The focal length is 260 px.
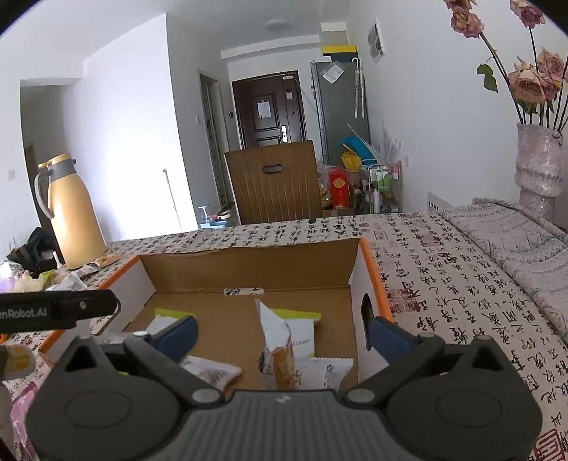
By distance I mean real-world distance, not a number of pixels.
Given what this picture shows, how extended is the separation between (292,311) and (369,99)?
2821 millimetres

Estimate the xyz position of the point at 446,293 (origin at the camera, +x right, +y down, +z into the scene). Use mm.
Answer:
(205, 47, 290)

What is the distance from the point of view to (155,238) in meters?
0.661

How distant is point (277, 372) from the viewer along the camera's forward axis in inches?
5.35

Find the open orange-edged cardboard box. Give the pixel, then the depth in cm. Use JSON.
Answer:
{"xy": [248, 262], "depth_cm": 34.2}

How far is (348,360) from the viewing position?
0.653 feet

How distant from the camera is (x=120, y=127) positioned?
2.310 metres

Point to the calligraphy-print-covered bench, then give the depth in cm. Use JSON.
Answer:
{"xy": [443, 283], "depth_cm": 30.9}

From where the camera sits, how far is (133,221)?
2836 mm

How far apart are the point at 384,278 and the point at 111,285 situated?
1.226 ft

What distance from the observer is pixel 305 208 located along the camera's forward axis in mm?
1156

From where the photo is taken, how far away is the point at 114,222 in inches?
112.91

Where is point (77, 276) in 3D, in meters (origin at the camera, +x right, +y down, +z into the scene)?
(-0.469, 0.045, 0.462)

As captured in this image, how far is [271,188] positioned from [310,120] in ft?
11.998

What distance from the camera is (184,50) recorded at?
7.442 ft

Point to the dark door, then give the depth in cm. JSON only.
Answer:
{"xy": [269, 110], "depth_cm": 412.3}

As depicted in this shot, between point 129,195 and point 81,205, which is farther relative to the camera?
point 129,195

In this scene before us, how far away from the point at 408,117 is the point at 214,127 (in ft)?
9.711

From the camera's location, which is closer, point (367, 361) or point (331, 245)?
point (367, 361)

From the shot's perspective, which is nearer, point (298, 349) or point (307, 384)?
point (307, 384)
